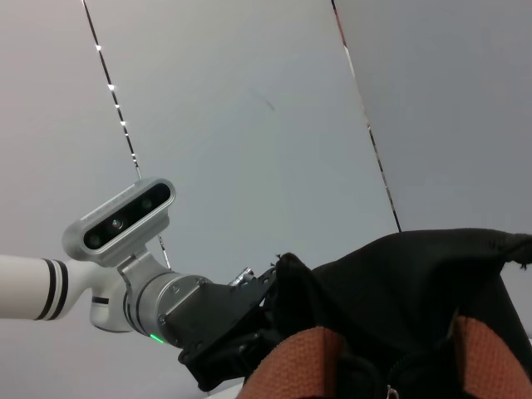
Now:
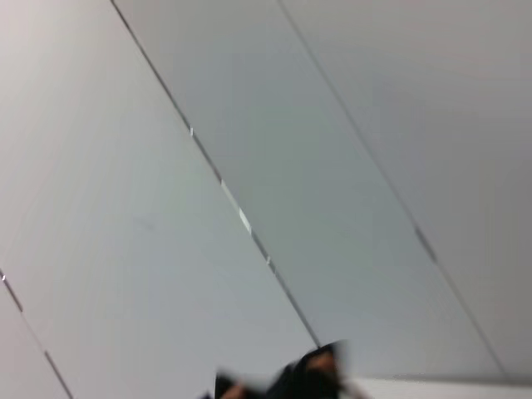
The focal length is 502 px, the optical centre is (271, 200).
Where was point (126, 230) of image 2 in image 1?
[253, 109]
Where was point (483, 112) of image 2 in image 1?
out of view
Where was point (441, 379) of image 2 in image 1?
out of view
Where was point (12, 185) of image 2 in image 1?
[153, 33]
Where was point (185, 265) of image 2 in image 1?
[303, 161]
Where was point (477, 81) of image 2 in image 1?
out of view
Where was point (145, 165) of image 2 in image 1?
[288, 44]
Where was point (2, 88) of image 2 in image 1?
out of view
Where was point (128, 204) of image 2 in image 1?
[261, 82]
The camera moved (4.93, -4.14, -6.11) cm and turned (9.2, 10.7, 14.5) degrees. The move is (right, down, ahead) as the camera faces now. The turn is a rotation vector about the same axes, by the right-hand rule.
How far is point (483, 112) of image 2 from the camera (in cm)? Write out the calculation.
Same point in image 1: out of view, so can't triangulate
Depth by eye: about 57.4 cm
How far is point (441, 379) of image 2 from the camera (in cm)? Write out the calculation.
Same point in image 1: out of view, so can't triangulate
Depth by eye: about 76.6 cm
